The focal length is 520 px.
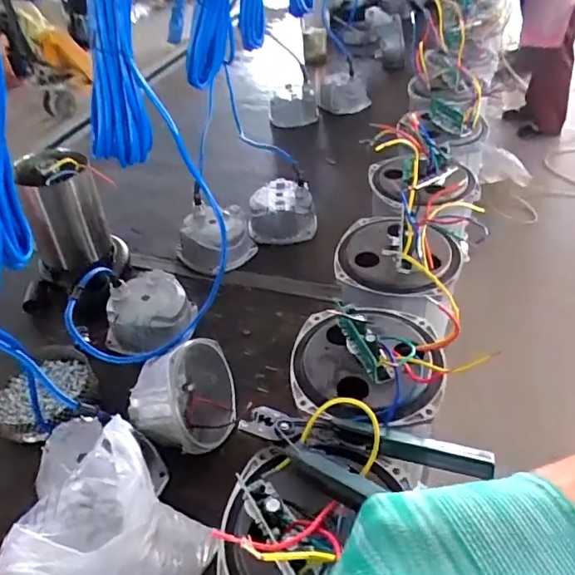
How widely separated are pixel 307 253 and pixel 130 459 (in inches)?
24.25

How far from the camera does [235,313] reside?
0.85 meters

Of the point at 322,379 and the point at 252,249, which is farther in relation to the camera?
the point at 252,249

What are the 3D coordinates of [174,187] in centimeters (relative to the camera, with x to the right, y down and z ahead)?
(-29.2, -25.9, 135.9)

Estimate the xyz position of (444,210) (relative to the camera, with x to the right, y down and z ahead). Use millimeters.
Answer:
(168, -82, 562)

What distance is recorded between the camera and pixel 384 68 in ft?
6.25

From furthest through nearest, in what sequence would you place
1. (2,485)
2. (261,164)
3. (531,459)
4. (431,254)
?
(531,459) → (261,164) → (2,485) → (431,254)

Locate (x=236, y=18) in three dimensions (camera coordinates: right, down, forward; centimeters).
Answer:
(-9.9, -52.1, 101.7)

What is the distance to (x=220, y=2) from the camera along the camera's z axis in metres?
0.76

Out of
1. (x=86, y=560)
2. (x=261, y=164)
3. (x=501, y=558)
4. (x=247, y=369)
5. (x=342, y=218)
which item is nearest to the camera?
(x=501, y=558)

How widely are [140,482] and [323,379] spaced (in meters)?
0.18

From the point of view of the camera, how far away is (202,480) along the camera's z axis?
64.7 cm

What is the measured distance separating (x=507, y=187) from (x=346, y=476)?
2360mm

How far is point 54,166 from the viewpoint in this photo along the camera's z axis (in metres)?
0.83

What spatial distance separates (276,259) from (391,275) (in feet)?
1.58

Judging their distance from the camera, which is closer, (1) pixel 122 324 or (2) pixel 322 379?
(2) pixel 322 379

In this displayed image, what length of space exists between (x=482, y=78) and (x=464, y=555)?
0.93 meters

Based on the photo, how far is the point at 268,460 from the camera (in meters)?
0.40

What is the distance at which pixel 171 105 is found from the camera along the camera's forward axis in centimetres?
245.7

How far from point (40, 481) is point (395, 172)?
0.57 meters

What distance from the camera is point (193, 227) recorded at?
0.95 metres

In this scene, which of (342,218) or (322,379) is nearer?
(322,379)

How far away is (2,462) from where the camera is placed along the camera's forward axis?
0.67m
